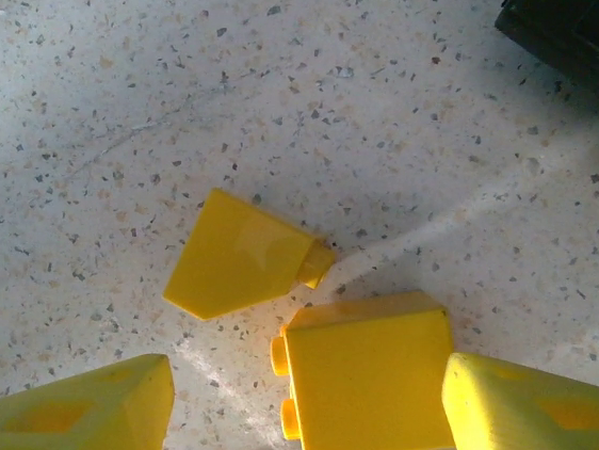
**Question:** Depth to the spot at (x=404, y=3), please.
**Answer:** I'd say 127mm.

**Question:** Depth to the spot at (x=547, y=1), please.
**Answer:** I'd say 88mm.

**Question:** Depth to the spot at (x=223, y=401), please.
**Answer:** I'd say 136mm.

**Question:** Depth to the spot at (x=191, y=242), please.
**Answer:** I'd say 105mm.

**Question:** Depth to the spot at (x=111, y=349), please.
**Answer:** I'd say 143mm.

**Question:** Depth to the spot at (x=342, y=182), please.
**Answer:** I'd say 130mm.

